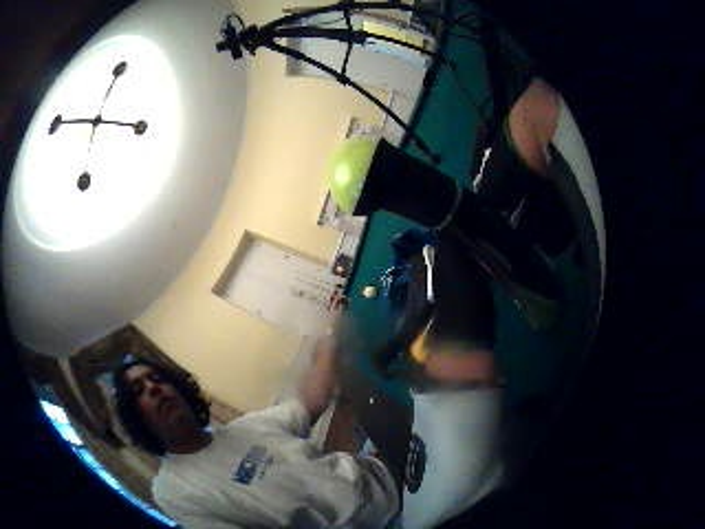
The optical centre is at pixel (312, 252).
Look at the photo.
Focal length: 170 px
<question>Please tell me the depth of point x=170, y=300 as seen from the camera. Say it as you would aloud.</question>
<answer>two hundred seventy-three centimetres</answer>
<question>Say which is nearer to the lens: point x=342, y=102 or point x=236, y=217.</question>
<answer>point x=342, y=102</answer>
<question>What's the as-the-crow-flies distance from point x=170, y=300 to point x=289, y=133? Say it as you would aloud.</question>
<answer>four hundred thirteen centimetres</answer>
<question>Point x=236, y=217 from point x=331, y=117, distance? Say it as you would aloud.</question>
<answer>two hundred ninety-one centimetres</answer>
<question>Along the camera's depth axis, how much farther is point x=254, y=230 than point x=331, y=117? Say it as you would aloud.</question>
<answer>one hundred three centimetres</answer>
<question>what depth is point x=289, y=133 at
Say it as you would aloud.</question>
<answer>two hundred ninety-three centimetres</answer>
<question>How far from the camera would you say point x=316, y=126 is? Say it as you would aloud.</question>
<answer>two hundred seventy-eight centimetres</answer>
